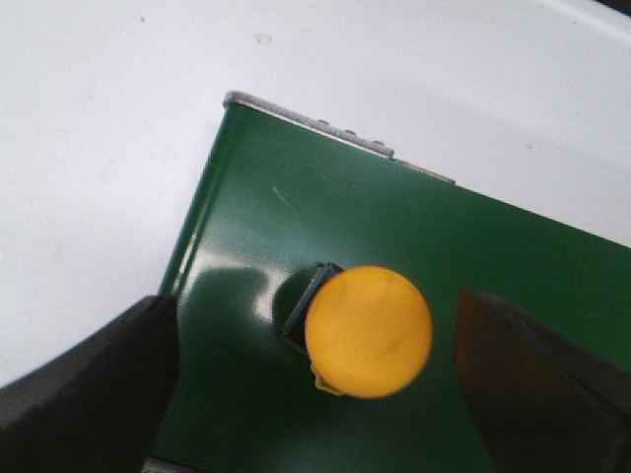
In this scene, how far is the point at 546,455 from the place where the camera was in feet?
0.261

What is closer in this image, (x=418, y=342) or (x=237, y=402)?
(x=418, y=342)

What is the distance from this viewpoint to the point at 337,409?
8.03 inches

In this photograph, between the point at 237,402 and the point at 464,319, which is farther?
the point at 237,402

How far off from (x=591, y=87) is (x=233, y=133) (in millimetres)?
253

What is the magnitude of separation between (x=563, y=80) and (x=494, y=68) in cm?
4.9

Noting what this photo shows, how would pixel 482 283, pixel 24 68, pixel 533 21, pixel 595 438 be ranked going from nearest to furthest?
pixel 595 438 < pixel 482 283 < pixel 24 68 < pixel 533 21

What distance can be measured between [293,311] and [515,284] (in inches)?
4.04

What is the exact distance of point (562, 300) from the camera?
0.225 meters

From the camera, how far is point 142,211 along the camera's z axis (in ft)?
0.893

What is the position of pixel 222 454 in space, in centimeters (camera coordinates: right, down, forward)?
(-3.8, 9.6, 19.5)

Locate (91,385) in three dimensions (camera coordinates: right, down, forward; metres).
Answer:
(-0.036, 0.027, 0.077)

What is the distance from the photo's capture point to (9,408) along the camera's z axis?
6.7 cm

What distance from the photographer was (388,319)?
5.20 inches

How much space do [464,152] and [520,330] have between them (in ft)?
0.755

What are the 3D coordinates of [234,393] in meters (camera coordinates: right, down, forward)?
(-0.034, 0.073, 0.199)

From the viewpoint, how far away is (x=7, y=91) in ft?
0.883

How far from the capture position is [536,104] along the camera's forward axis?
1.045 ft

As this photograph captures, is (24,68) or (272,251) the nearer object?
(272,251)

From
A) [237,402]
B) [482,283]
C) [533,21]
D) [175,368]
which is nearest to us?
[175,368]

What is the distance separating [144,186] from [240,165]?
9.0 centimetres

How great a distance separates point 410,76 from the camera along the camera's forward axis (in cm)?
30.7

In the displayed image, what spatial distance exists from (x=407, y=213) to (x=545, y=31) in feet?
0.650
